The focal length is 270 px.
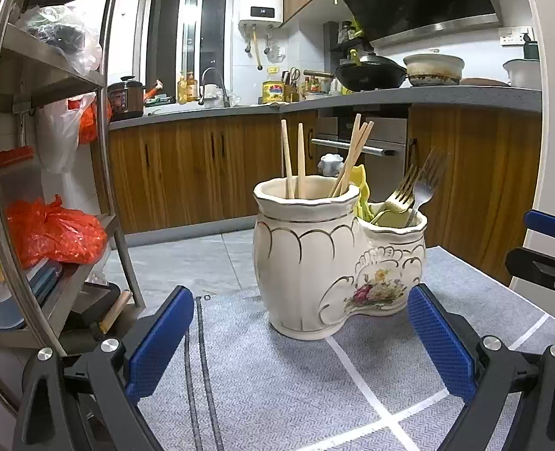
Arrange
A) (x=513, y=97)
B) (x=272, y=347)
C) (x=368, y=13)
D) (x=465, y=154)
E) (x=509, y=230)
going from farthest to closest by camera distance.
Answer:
(x=368, y=13) > (x=465, y=154) > (x=509, y=230) > (x=513, y=97) > (x=272, y=347)

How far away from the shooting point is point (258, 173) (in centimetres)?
167.0

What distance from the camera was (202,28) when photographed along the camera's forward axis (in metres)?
1.75

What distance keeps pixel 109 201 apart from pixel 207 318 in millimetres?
670

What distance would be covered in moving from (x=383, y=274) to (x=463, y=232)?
0.47 meters

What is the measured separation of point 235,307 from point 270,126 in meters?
1.49

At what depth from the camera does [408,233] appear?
0.698 ft

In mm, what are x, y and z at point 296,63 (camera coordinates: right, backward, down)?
(125, -1804, -1262)

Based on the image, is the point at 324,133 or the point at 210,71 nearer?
the point at 324,133

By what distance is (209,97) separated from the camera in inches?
70.87

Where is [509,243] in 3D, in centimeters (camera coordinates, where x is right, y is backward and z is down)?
(48.5, -40.3, 4.4)

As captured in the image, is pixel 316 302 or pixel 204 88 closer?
pixel 316 302

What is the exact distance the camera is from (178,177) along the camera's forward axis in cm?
151.1

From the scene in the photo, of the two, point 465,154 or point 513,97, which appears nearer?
point 513,97

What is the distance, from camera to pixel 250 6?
60.73 inches

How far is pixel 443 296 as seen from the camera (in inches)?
10.30

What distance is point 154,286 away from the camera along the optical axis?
117.8 cm

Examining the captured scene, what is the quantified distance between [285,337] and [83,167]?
152.2 cm

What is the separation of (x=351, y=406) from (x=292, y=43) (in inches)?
90.16

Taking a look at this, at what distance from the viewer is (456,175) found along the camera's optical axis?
522mm

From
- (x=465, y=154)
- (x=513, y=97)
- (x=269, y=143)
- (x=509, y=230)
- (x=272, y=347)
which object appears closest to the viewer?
(x=272, y=347)

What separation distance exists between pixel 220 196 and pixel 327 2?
146.4 cm

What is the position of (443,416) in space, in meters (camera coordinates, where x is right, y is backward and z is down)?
(0.116, -0.129, 0.142)
